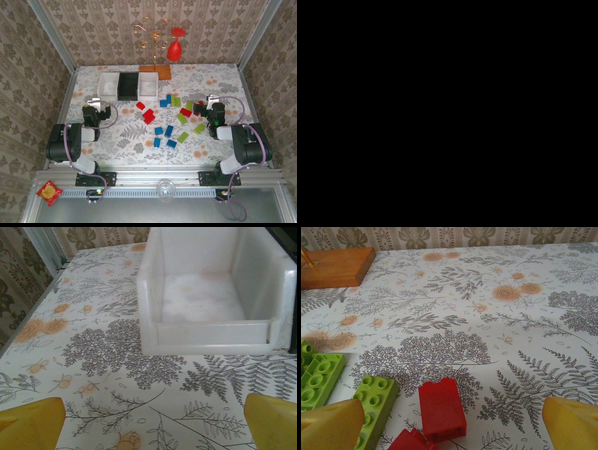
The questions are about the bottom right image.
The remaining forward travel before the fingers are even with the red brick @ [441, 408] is 0.033 m.
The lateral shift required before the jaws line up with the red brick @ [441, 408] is 0.009 m left.
